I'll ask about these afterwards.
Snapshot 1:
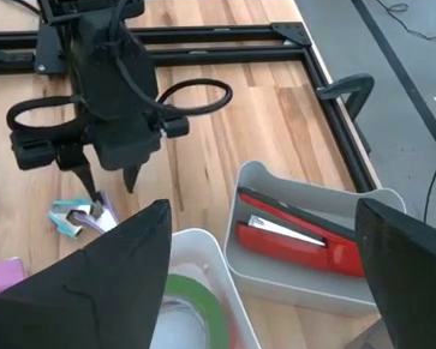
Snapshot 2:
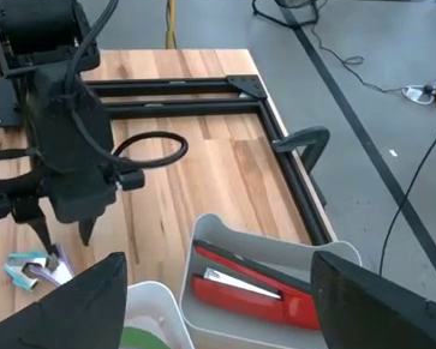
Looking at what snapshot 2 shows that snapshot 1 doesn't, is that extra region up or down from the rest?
up
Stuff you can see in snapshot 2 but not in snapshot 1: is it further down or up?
up
